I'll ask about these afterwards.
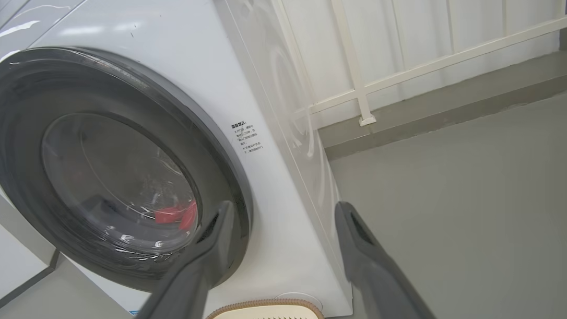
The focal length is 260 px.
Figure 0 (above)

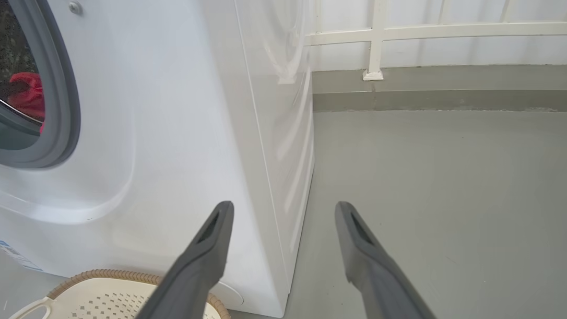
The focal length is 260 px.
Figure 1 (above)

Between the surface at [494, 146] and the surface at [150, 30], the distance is 79.2 centimetres.
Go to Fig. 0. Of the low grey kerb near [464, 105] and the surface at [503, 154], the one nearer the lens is the surface at [503, 154].
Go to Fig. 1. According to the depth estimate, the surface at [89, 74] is 18.6 centimetres from the camera.
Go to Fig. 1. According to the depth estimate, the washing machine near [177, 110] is 16.9 centimetres from the camera.
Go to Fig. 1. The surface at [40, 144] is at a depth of 24.6 centimetres.
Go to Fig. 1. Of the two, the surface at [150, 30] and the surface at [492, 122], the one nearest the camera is the surface at [150, 30].
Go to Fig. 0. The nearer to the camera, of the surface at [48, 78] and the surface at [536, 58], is the surface at [48, 78].
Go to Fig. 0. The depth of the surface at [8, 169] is 39.3 centimetres.
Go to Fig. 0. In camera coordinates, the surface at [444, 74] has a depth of 108.5 centimetres.
